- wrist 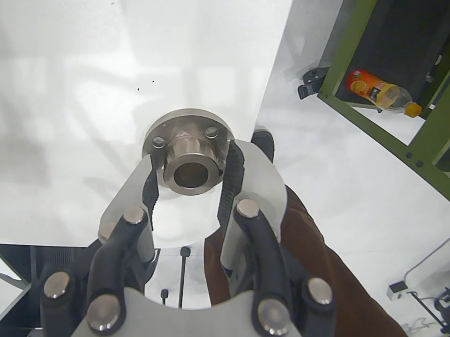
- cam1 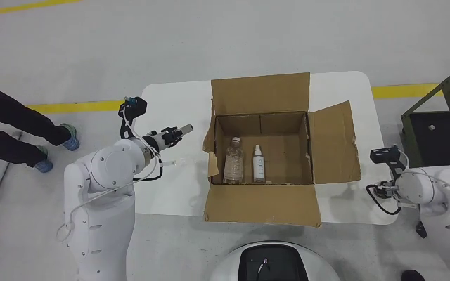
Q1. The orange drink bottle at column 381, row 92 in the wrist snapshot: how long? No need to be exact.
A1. 19 cm

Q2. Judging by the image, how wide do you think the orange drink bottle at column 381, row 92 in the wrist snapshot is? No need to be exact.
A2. 6 cm

